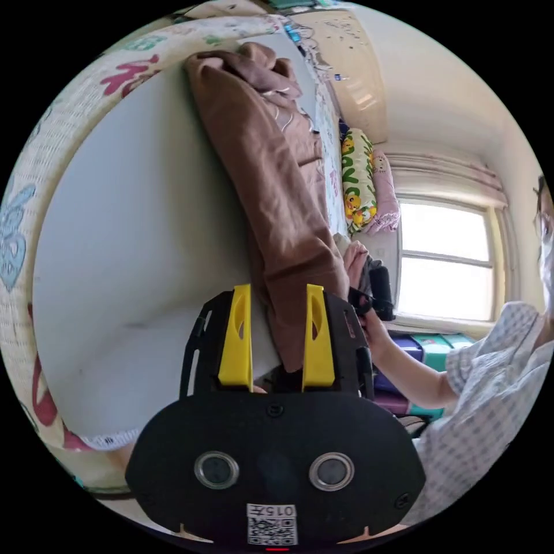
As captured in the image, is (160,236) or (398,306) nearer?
(160,236)

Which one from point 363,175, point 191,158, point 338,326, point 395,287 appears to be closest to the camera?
point 338,326

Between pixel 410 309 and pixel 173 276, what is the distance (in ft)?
6.314

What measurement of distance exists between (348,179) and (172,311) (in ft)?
4.230

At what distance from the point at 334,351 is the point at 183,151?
0.192 meters

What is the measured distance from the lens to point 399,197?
4.562ft

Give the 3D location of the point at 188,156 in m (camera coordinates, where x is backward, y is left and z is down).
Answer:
(-0.108, 0.084, -0.116)

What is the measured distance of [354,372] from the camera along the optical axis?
61mm

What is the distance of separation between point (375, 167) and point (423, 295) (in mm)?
1333

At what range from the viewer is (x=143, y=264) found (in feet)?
0.306

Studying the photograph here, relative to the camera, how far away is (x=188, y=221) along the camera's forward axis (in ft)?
0.404

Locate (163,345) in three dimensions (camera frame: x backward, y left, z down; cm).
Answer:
(-10.8, 9.7, 5.3)

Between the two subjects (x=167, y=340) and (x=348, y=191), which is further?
(x=348, y=191)

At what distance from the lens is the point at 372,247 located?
144.5 cm

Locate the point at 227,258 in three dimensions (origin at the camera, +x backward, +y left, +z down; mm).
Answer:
(-168, 57, -26)

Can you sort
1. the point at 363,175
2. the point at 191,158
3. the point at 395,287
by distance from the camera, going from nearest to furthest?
the point at 191,158
the point at 363,175
the point at 395,287

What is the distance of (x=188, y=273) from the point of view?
0.425 feet

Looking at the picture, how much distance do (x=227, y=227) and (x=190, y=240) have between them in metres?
0.048

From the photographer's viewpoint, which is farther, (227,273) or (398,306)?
(398,306)

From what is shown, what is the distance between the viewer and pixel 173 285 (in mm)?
117

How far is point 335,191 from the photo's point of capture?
728 millimetres

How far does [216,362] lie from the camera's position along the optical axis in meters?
0.066

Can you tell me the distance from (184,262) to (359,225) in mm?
1419
